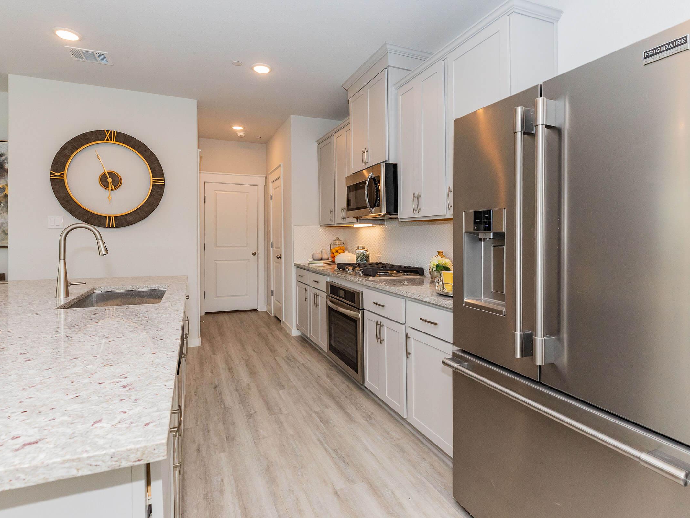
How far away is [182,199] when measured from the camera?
13.0 ft

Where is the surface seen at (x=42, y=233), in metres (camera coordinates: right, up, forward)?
(-2.75, 0.23, 3.52)

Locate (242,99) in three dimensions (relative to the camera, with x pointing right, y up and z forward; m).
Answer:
(-1.05, 1.63, 3.99)

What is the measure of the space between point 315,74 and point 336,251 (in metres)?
1.82

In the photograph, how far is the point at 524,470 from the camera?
51.7 inches

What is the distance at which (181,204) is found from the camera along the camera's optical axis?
13.0ft

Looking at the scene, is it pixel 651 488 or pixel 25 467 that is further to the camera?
pixel 651 488

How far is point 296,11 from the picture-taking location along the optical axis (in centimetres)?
245

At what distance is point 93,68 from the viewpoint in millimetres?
3282

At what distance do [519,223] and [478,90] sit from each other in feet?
3.95

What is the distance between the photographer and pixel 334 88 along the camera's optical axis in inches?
147

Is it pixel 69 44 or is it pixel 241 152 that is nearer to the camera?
pixel 69 44

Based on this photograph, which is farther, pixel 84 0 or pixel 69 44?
pixel 69 44

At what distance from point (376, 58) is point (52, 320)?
2.75 m

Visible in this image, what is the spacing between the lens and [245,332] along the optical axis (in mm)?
4773

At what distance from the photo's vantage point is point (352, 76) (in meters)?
3.44

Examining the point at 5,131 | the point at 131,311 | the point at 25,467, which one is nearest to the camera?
the point at 25,467

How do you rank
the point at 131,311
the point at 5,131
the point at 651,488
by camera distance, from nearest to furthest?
the point at 651,488, the point at 131,311, the point at 5,131

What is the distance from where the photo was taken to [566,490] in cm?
117

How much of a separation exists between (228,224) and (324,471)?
178 inches

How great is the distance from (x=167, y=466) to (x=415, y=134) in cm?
240

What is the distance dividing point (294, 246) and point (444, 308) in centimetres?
289

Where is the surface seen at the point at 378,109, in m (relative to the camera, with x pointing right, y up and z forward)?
(0.26, 1.18, 3.09)
